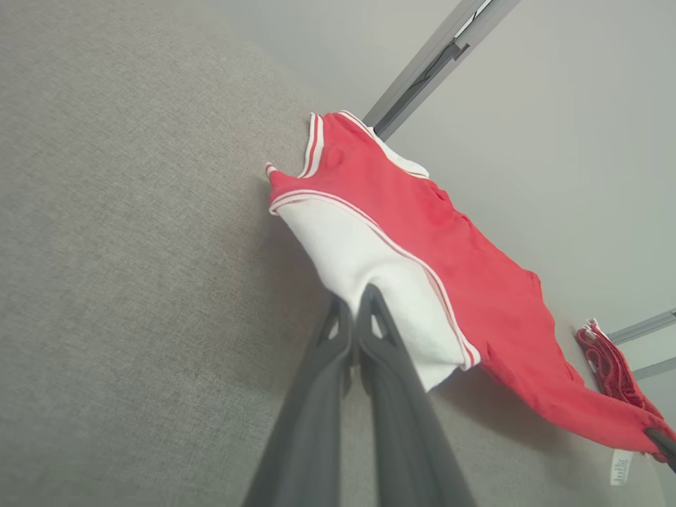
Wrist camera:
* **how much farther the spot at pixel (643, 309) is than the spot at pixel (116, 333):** 0.80 m
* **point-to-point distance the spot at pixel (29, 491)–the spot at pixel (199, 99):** 0.25 m
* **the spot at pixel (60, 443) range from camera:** 0.13 m
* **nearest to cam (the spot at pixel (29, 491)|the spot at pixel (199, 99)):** the spot at pixel (29, 491)
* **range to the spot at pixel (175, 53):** 0.29 m
